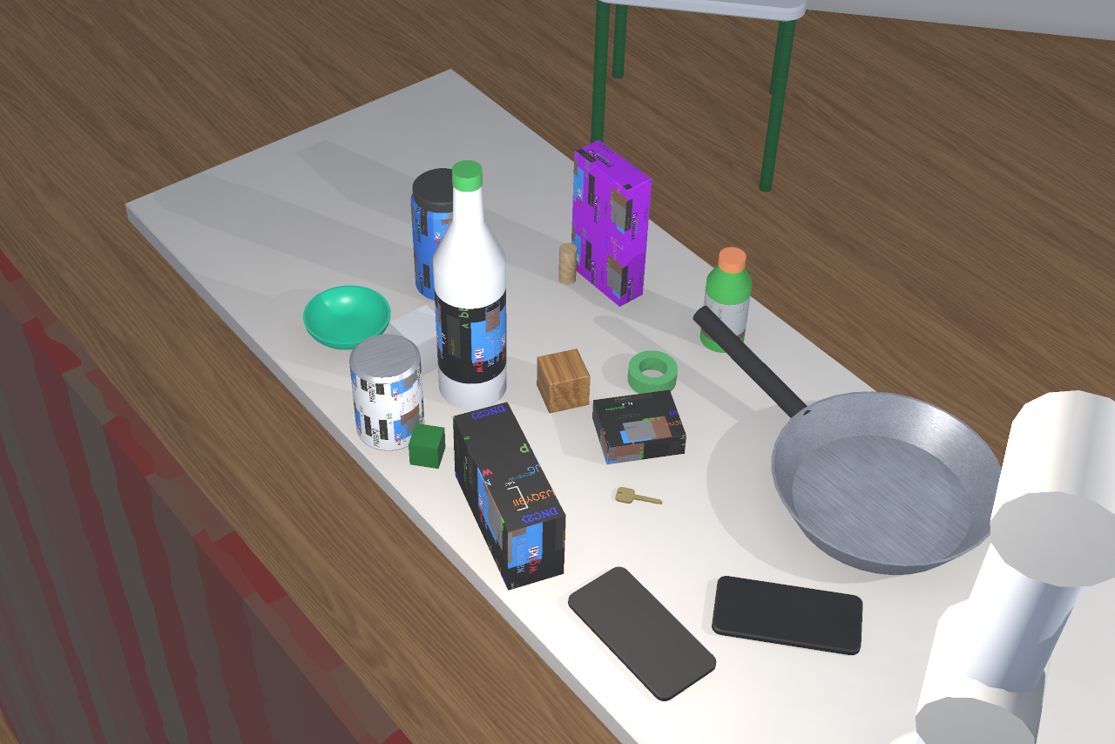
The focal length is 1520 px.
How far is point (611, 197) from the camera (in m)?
1.721
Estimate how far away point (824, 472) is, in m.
1.624
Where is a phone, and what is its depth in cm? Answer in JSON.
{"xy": [787, 615], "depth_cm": 148.4}
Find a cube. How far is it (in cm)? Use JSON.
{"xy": [563, 381], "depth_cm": 165.5}
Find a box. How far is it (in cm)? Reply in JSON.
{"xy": [610, 221], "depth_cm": 174.6}
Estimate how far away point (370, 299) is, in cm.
178.6
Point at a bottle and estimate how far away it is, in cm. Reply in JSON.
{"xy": [470, 300], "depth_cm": 157.3}
